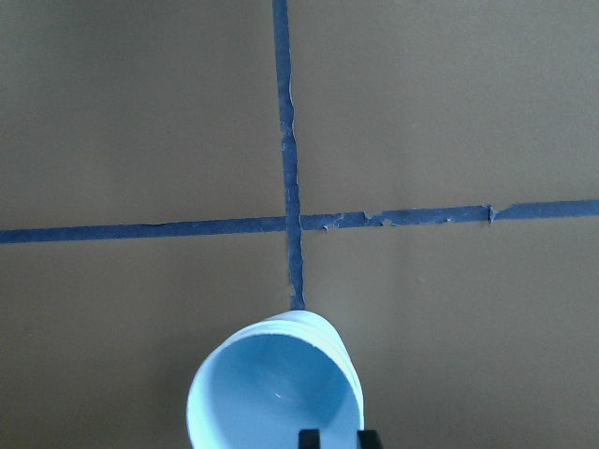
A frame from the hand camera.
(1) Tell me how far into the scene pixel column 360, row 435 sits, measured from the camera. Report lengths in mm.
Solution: 173 millimeters
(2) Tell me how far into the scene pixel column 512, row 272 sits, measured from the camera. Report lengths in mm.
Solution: 269 millimeters
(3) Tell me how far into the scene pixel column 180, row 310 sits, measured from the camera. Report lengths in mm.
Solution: 295 millimeters
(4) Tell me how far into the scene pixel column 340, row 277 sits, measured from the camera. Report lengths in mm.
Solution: 282 millimeters
